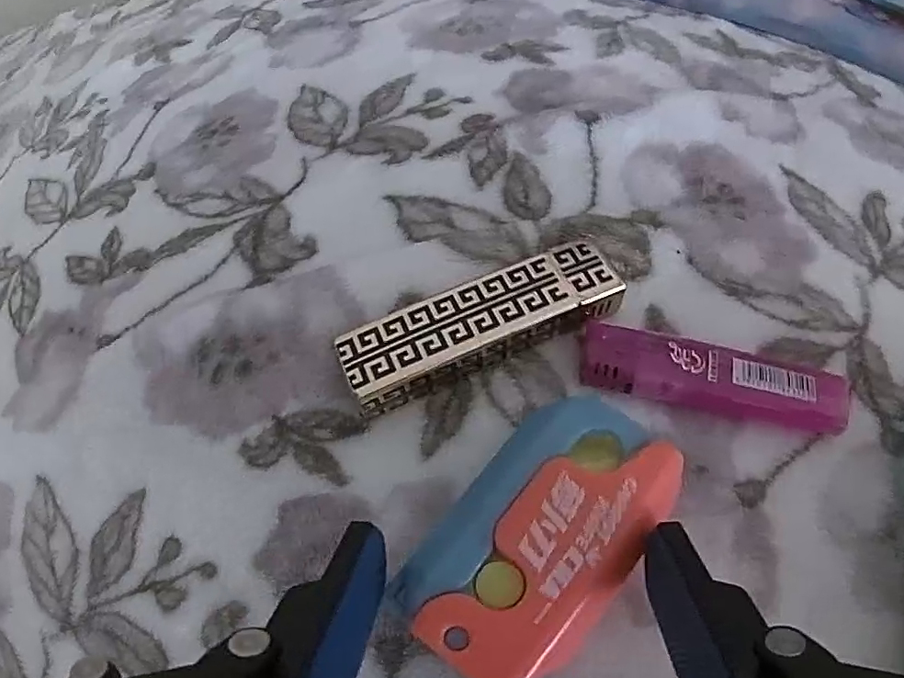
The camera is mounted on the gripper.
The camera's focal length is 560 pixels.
From the camera's view, is the claim 'the coral-and-blue toy cutter is not left of the magenta lighter @ (x=716, y=384)' mistaken?
A) no
B) yes
Answer:
B)
To switch this shot from landscape to portrait, suppose you rotate it a quarter turn to the right, clockwise. Would the magenta lighter @ (x=716, y=384) then sit above or below the coral-and-blue toy cutter?
A) above
B) below
Answer:
B)
